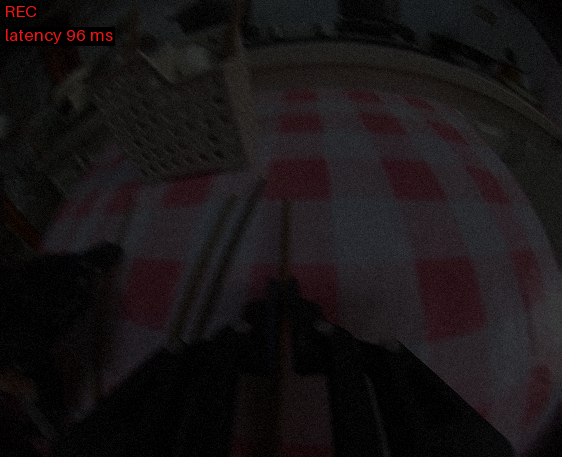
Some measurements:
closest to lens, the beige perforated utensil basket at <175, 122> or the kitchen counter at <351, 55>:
the beige perforated utensil basket
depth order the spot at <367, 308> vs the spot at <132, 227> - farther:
the spot at <132, 227>
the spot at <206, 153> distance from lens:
19 cm
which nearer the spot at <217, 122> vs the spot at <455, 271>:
the spot at <455, 271>
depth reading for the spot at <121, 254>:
16 cm
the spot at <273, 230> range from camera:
16 cm
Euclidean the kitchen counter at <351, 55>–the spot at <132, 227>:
41 cm
